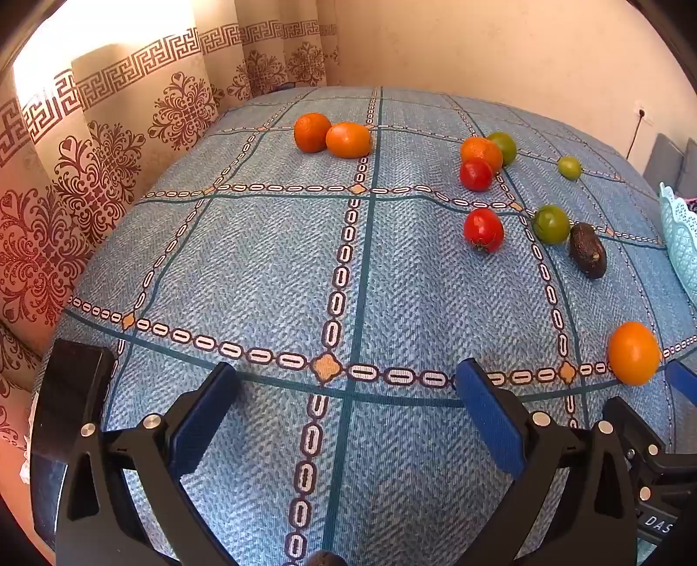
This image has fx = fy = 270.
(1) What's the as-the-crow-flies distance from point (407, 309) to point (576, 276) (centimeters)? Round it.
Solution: roughly 13cm
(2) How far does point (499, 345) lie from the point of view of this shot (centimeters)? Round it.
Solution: roughly 11cm
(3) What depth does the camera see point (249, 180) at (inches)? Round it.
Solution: roughly 8in
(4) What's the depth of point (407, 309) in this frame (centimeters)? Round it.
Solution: roughly 13cm
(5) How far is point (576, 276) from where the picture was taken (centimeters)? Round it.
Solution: roughly 13cm
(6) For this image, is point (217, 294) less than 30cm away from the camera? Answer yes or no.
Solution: yes
